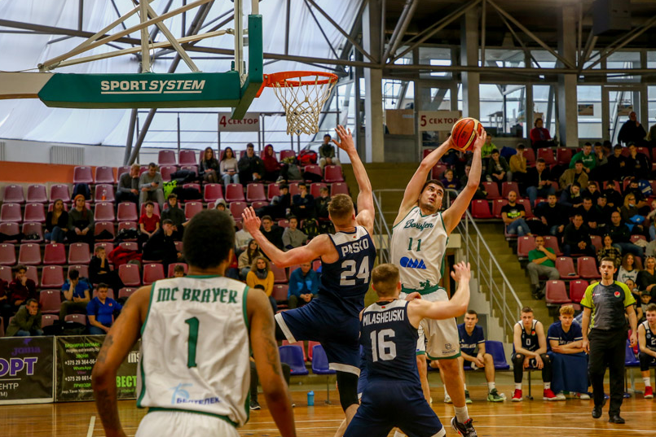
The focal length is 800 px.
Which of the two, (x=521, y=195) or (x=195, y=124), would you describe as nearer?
(x=521, y=195)

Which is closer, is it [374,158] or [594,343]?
[594,343]

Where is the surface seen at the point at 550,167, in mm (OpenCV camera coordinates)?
(5467, -1261, 19676)

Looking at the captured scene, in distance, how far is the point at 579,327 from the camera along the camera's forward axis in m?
12.3

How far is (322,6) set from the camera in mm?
21239

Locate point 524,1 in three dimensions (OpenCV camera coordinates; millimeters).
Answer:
(5332, -5905, 21818)

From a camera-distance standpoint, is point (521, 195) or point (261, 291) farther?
point (521, 195)

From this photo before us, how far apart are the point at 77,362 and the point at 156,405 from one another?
10462 mm

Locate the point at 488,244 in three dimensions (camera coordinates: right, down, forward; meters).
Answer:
(3.47, 0.56, 17.30)

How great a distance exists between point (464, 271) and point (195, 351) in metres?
2.24

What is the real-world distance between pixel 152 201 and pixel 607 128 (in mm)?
14747

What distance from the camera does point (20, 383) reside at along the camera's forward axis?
12647 mm

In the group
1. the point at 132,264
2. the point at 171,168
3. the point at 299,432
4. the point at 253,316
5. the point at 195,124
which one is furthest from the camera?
the point at 195,124

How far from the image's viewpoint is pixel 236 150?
23539 millimetres

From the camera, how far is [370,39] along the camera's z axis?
69.8ft

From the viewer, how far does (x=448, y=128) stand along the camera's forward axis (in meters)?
21.9

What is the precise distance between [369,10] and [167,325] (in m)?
19.0

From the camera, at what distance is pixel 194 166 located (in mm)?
19092

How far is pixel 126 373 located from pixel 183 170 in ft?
21.1

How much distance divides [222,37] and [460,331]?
11866 millimetres

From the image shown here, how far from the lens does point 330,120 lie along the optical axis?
23.7 metres

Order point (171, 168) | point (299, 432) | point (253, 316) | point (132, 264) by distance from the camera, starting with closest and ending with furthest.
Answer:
point (253, 316)
point (299, 432)
point (132, 264)
point (171, 168)

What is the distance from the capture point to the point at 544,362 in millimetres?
12076
